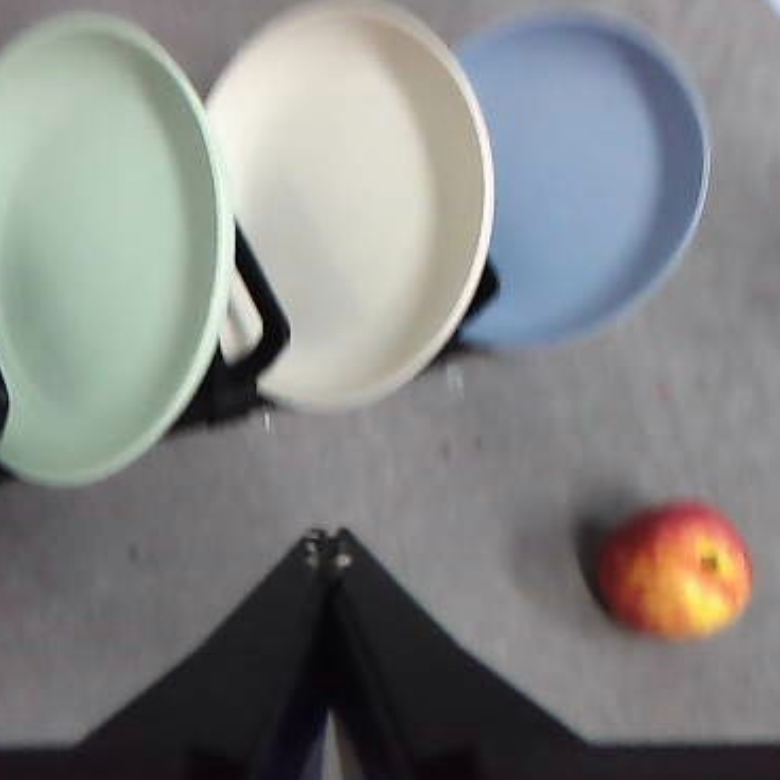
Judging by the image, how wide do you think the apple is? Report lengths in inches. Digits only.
3.1

